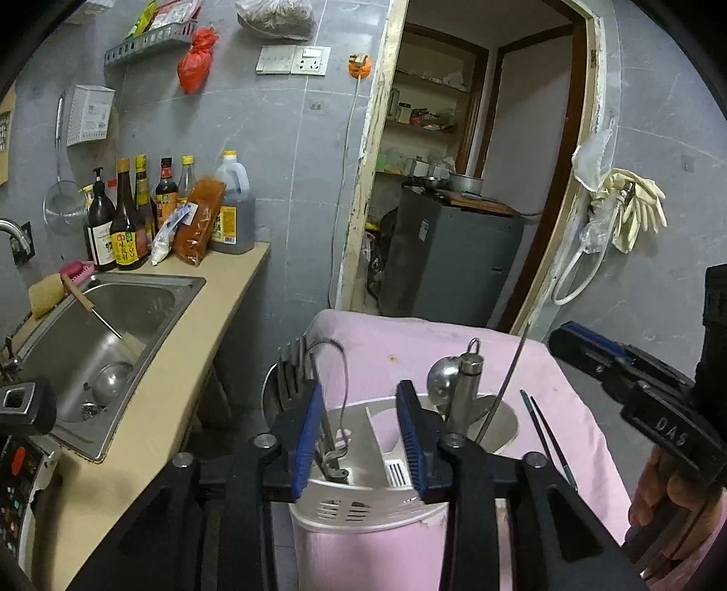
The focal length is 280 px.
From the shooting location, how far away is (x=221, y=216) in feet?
1.856

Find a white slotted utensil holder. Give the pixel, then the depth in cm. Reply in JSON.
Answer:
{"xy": [364, 505], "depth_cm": 16.0}

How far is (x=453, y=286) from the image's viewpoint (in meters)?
1.262

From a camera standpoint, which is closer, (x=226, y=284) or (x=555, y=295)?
(x=226, y=284)

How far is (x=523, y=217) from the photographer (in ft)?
3.662

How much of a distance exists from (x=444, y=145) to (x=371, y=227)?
2.866ft

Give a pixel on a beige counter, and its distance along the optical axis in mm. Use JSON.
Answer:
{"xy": [182, 364], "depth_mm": 326}

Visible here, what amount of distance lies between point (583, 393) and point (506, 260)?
740 mm

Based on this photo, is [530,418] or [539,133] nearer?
[530,418]

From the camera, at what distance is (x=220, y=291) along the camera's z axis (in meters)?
0.486

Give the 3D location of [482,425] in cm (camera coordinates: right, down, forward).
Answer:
(10.5, 9.3, 20.9)

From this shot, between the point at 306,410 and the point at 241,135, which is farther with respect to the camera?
the point at 241,135

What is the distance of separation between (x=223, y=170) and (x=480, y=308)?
1.296 meters

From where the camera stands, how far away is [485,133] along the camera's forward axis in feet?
4.738

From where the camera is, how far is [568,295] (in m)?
0.828

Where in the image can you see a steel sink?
(91, 346)

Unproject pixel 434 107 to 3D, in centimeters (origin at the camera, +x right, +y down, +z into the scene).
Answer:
(54.4, -152.0, 155.4)

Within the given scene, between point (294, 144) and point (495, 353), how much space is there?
64.5 cm

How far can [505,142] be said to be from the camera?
4.141ft

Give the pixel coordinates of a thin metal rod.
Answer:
(500, 393)

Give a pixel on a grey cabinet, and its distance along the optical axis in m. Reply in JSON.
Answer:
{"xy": [450, 264], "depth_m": 1.189}

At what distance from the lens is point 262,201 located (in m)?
0.648
